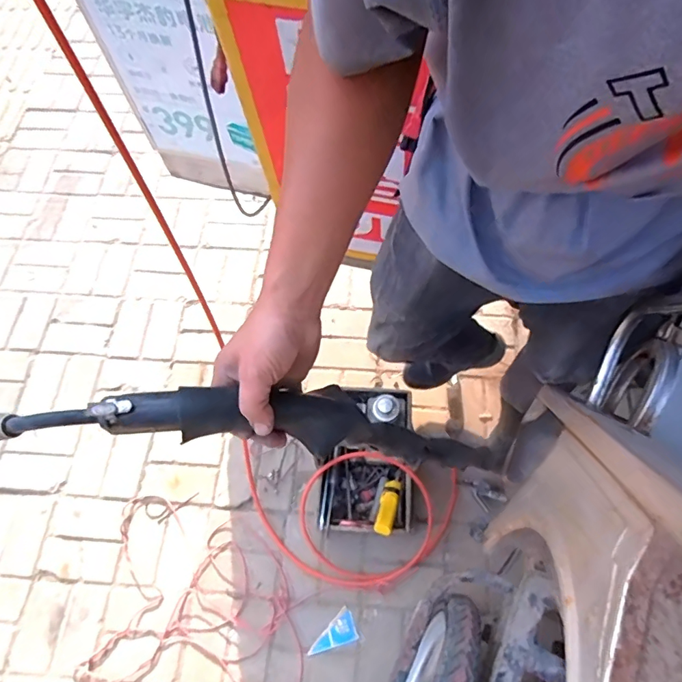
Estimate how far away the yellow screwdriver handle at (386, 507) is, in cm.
110.6
